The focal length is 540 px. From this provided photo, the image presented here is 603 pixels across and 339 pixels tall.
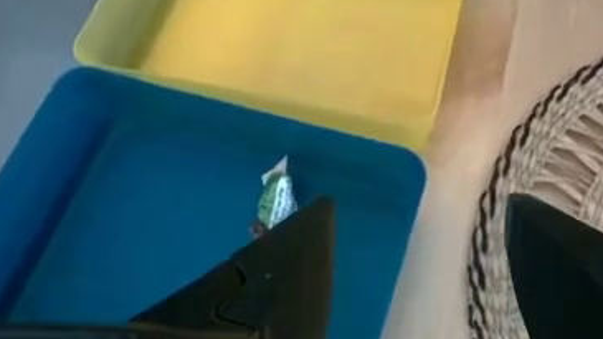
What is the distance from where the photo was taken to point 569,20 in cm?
39.1

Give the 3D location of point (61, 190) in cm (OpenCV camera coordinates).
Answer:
(-16.8, 1.4, 40.0)

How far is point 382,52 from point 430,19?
0.161ft

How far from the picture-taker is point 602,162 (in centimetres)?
34.0

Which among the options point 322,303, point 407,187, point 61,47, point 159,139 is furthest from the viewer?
point 61,47

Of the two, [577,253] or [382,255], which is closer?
[577,253]

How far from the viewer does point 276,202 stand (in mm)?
355

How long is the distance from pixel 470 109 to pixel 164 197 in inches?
9.09

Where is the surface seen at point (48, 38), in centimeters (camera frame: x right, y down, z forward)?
(-73.8, -38.7, 162.6)

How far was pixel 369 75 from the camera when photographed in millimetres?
407

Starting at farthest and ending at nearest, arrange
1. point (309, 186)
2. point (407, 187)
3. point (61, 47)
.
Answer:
point (61, 47)
point (309, 186)
point (407, 187)

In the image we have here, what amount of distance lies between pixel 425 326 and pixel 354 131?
0.133m

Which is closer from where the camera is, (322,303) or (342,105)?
(322,303)

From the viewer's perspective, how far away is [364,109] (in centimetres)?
39.6

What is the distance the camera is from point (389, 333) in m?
0.335

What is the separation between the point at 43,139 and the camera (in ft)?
1.223

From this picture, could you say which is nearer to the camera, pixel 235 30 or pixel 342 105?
pixel 342 105

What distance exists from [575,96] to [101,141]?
13.87 inches

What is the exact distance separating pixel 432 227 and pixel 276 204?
10.4 cm

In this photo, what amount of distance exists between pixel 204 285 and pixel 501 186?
316 mm

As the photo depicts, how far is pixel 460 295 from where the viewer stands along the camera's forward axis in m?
0.334

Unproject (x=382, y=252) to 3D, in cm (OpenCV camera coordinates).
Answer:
(5.4, 5.4, 35.5)

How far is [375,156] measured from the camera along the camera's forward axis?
0.329 metres
